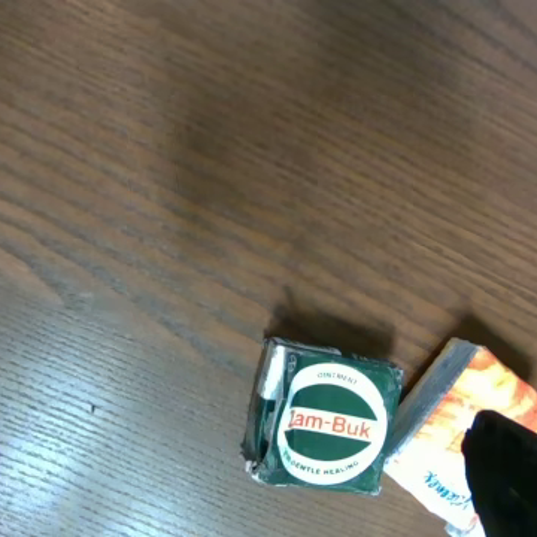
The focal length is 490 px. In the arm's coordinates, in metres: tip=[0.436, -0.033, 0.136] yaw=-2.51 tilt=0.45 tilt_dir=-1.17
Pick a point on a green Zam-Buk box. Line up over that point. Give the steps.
Green Zam-Buk box: pixel (331, 422)
Spot straight below the gripper: (191, 332)
Offset right in the picture ≈ 0.061 m
Offset up in the picture ≈ -0.036 m
Picture right, in the arm's axes = (cos(yaw), sin(yaw)) = (cos(-2.51), sin(-2.51)) = (-0.807, -0.590)
Picture up, in the arm's axes = (-sin(yaw), cos(yaw)) = (0.590, -0.807)
Move = offset right · picture right + offset up · picture up = 0.061 · (-0.807, -0.590) + (-0.036) · (0.590, -0.807) = (-0.070, -0.007) m
Target = tip + move = (0.436, -0.033) + (-0.070, -0.007) = (0.366, -0.040) m
Length of the move = √((-0.070)² + (-0.007)²) = 0.070 m
Already lined up (within 0.02 m)? 0.070 ≥ 0.02, so no
